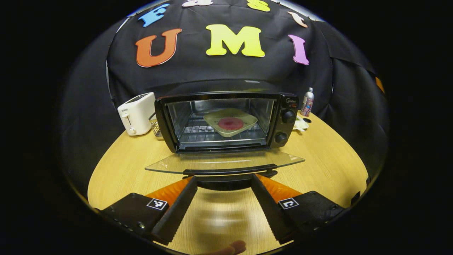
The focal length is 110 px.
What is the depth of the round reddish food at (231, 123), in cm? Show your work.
True span: about 7.2 cm
Edge pixels: (218, 123), (243, 123)
Span in the image = 243 - 218 = 25 px
Depth = focal length * true span / span in the image = 110 * 7.2 / 25 = 31.7 cm
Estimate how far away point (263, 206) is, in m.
0.086
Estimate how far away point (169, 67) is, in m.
0.448
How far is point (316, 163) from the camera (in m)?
0.245
